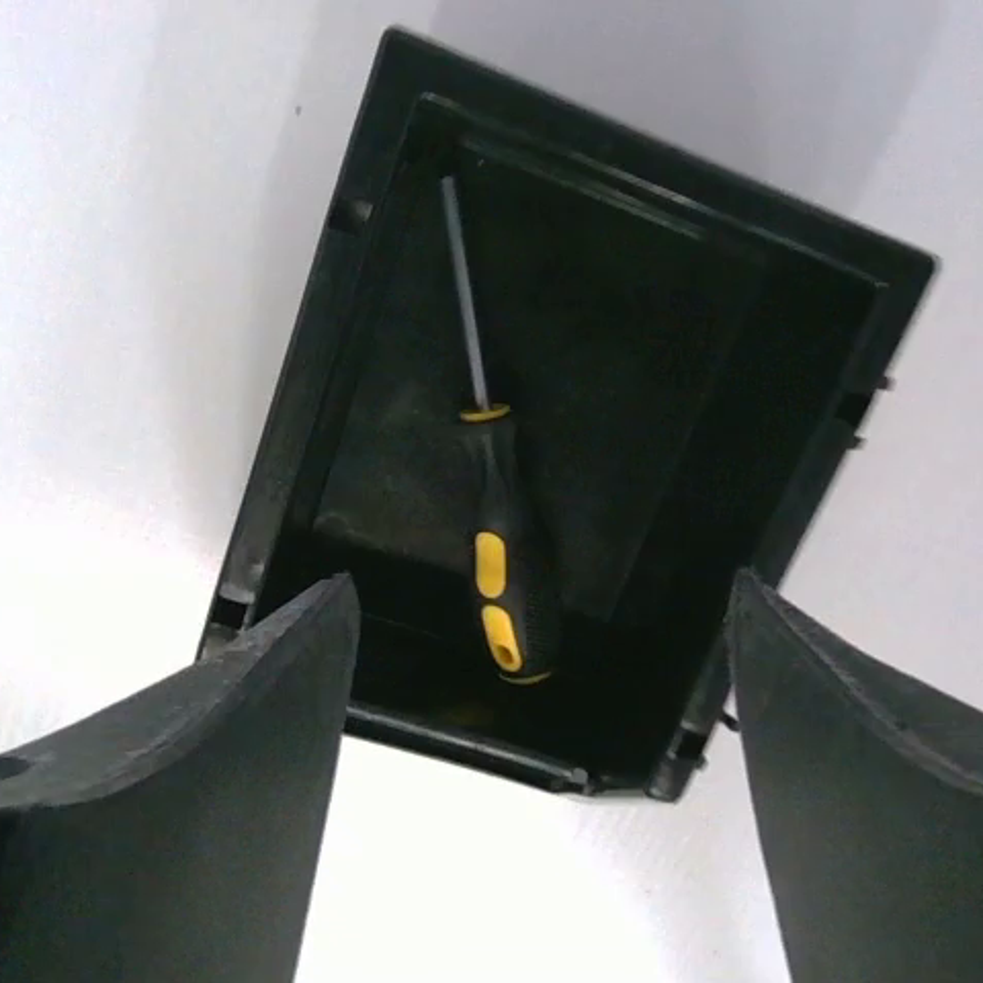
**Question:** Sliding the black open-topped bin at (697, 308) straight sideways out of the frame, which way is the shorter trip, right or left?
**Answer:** Right.

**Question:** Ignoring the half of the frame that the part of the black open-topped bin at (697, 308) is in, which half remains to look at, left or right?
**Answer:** Left.

